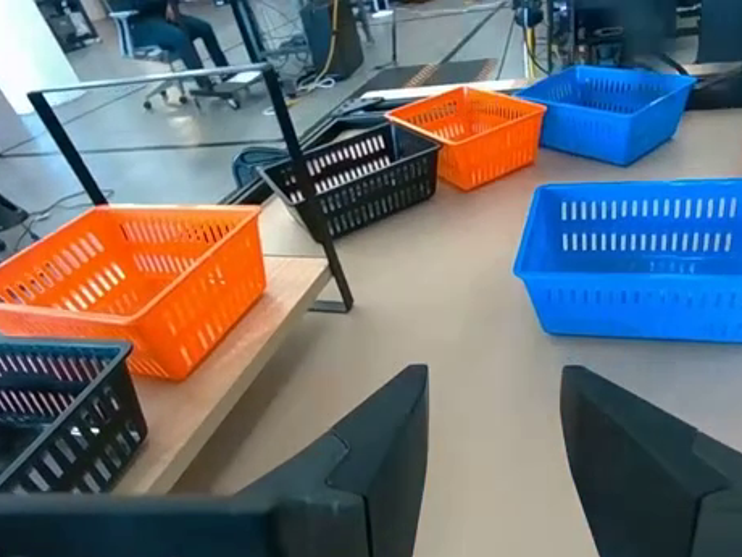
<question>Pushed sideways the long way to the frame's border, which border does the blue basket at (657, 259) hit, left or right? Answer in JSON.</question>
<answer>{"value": "left"}</answer>
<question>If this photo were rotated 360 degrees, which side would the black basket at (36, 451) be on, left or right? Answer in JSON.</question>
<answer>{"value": "left"}</answer>
